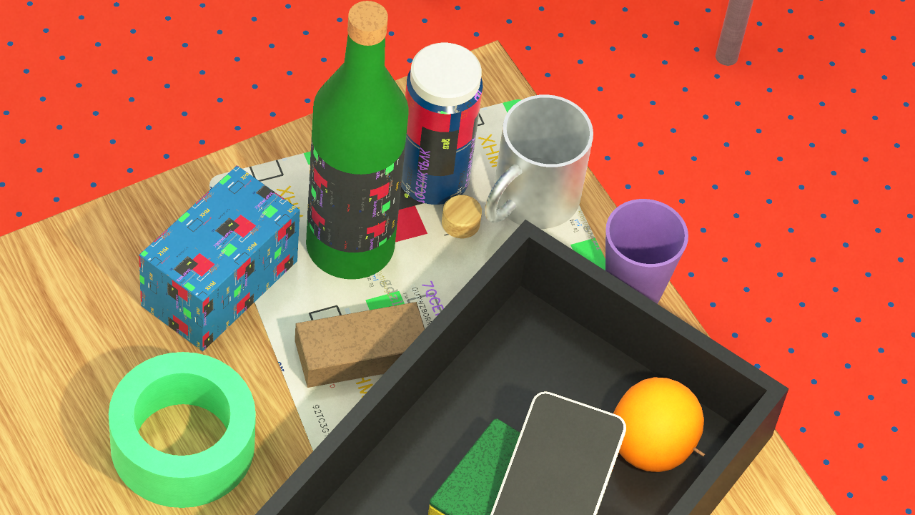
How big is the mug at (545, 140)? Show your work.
Real size: about 11.0 cm
Endpoints: (529, 221), (554, 96)
Size in the image = sqrt((554 - 529)^2 + (221 - 96)^2) = 127 px
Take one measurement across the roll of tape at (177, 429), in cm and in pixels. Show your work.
Real size: about 11.4 cm
Endpoints: (109, 429), (254, 429)
Size in the image = 254 - 109 = 145 px
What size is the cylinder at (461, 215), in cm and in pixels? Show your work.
Real size: about 3.7 cm
Endpoints: (459, 238), (464, 195)
Size in the image = sqrt((464 - 459)^2 + (238 - 195)^2) = 43 px
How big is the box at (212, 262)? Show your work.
Real size: about 14.4 cm
Endpoints: (156, 316), (282, 196)
Size in the image = sqrt((282 - 156)^2 + (316 - 196)^2) = 174 px
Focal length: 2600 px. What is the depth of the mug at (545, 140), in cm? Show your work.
Depth = focal length * real size / size in the image = 2600 * 11.0 / 127 = 225.2 cm
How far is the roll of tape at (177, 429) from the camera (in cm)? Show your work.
Depth = focal length * real size / size in the image = 2600 * 11.4 / 145 = 204.4 cm
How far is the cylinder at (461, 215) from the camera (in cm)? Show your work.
Depth = focal length * real size / size in the image = 2600 * 3.7 / 43 = 223.7 cm
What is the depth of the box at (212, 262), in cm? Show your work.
Depth = focal length * real size / size in the image = 2600 * 14.4 / 174 = 215.2 cm
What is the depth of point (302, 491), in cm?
200.0
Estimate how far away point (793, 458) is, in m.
2.13
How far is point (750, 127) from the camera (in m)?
3.11
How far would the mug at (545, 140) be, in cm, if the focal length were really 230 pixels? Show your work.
Depth = focal length * real size / size in the image = 230 * 11.0 / 127 = 19.9 cm
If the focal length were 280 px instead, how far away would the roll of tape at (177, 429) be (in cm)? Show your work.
Depth = focal length * real size / size in the image = 280 * 11.4 / 145 = 22.0 cm
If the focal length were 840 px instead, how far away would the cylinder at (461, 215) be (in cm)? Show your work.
Depth = focal length * real size / size in the image = 840 * 3.7 / 43 = 72.3 cm
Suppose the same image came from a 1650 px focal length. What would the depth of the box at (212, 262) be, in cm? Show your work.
Depth = focal length * real size / size in the image = 1650 * 14.4 / 174 = 136.6 cm
